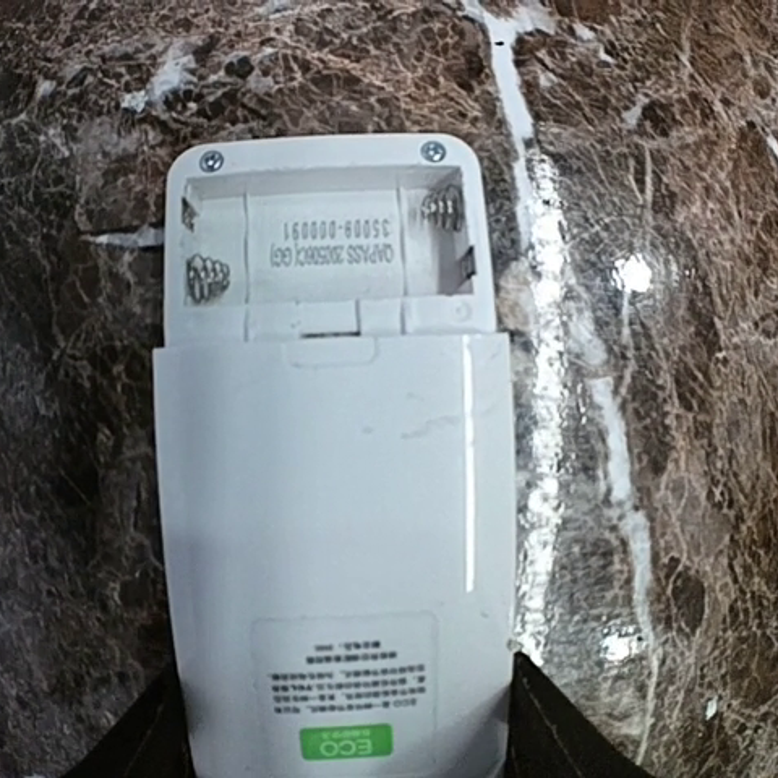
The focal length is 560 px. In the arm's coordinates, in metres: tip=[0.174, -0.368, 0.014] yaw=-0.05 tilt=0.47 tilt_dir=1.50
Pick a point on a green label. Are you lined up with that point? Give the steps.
Green label: at (363, 741)
Going straight down, the gripper lands at: (350, 685)
Error right in the image ≈ 0.001 m
Error up in the image ≈ -0.004 m
Image right, in the arm's axes = (cos(yaw), sin(yaw)) = (cos(-0.05), sin(-0.05)) = (0.999, -0.050)
Image up, in the arm's axes = (-sin(yaw), cos(yaw)) = (0.050, 0.999)
Move = error right × image right + error up × image up = 0.001 × (0.999, -0.050) + (-0.004) × (0.050, 0.999) = (0.001, -0.004) m
Goal = tip + move = (0.174, -0.368) + (0.001, -0.004) = (0.175, -0.372) m
Length of the move = √(0.001² + (-0.004)²) = 0.004 m
Lined up (within 0.02 m)? 0.004 < 0.02, so yes
